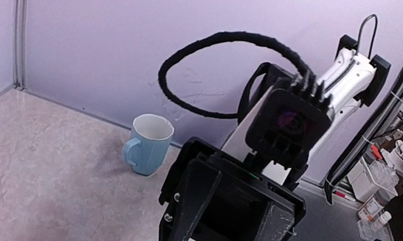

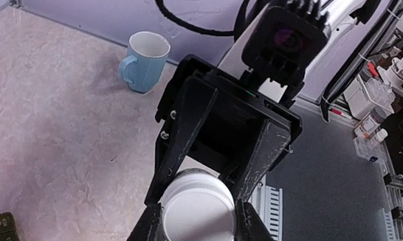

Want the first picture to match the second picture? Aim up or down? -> Down.
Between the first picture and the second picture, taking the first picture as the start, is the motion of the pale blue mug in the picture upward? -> Yes.
